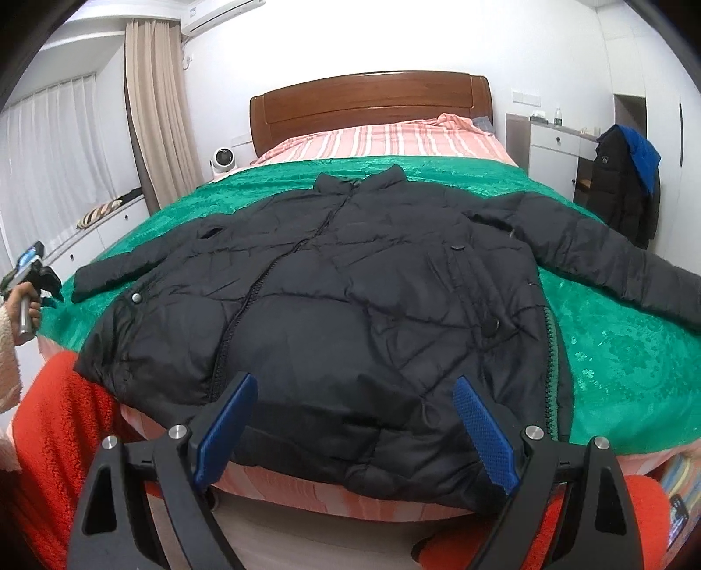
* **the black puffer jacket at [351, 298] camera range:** 212 millimeters
